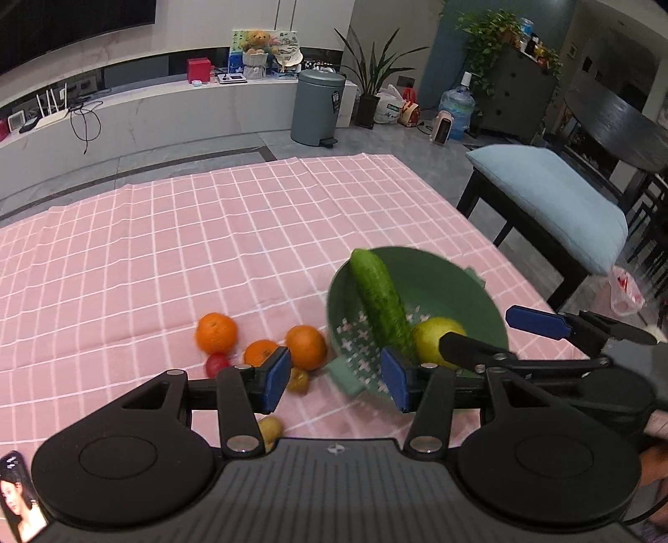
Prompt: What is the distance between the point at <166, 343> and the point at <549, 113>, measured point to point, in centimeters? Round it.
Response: 399 centimeters

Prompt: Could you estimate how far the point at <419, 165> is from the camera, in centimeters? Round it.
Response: 170 centimeters

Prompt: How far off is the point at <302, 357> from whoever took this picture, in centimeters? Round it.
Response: 29 centimeters

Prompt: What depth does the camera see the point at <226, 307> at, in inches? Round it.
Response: 14 inches

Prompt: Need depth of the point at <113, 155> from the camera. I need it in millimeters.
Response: 1226 millimeters

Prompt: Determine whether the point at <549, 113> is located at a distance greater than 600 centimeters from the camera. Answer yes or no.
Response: no

